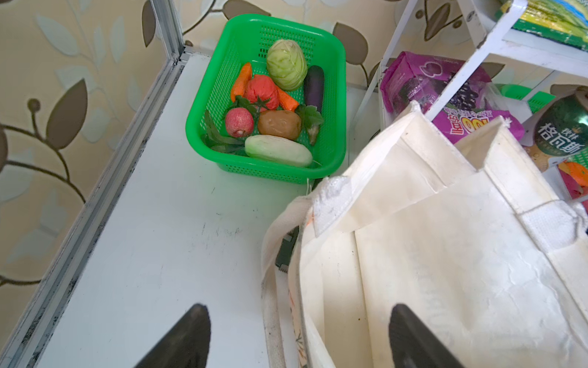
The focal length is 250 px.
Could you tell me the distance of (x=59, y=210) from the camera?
404 mm

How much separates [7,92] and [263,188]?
0.347 metres

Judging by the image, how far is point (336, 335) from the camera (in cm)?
38.0

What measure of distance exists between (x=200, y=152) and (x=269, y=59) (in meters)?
0.259

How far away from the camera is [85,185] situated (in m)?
0.446

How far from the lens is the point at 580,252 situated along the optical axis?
0.199 m

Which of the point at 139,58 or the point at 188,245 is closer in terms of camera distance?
the point at 188,245

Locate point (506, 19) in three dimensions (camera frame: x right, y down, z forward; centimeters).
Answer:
(15.6, -11.3, 17.4)

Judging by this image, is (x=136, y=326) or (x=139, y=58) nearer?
(x=136, y=326)

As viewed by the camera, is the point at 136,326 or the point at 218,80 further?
the point at 218,80

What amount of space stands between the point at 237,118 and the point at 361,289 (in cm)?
35.9

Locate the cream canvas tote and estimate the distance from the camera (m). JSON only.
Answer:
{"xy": [446, 263], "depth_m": 0.298}

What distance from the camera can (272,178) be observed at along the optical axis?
46.7cm

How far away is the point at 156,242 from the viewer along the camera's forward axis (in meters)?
0.404

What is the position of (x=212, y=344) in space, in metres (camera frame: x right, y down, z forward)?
(-0.114, 0.209, 0.355)

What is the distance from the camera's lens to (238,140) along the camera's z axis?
46.6 centimetres

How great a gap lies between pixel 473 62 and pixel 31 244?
0.581 metres

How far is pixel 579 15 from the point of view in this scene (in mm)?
184
